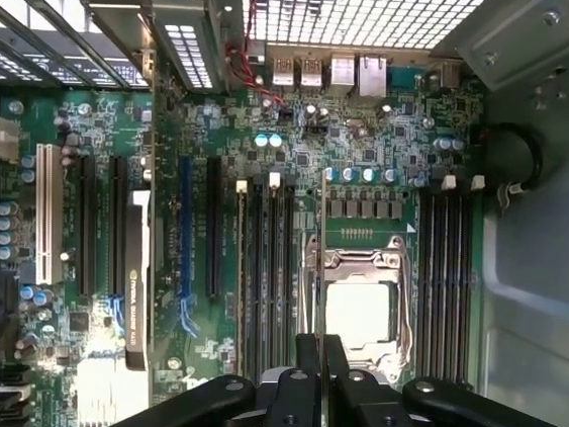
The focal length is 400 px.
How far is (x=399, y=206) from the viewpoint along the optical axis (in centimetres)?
26.6

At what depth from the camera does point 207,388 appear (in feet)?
0.32

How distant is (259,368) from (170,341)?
0.06 meters

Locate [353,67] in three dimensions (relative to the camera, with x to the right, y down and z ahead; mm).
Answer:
(42, -88, 242)

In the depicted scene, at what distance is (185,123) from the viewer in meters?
0.26

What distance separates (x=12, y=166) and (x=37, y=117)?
35 mm

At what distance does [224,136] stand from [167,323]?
12.3 cm

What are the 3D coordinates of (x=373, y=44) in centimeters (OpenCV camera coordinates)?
(5.1, -9.7, 22.9)

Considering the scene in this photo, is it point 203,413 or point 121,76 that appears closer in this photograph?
point 203,413

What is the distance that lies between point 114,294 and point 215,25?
6.69 inches

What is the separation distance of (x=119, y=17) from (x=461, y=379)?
11.59 inches

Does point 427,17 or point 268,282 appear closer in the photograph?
point 427,17

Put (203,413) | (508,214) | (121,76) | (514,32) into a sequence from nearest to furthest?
(203,413) → (514,32) → (121,76) → (508,214)

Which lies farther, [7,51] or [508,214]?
[508,214]

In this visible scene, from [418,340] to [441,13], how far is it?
200mm

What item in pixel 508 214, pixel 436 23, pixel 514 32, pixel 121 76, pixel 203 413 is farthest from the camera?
pixel 508 214

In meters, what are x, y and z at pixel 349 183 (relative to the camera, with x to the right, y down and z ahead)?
(0.044, -0.020, 0.269)

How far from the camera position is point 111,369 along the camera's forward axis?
0.822 feet

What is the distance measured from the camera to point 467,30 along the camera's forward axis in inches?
8.11

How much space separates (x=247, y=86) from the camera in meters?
0.26

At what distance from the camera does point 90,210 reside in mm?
249

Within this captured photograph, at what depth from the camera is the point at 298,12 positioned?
194 millimetres

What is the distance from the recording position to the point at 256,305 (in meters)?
0.26
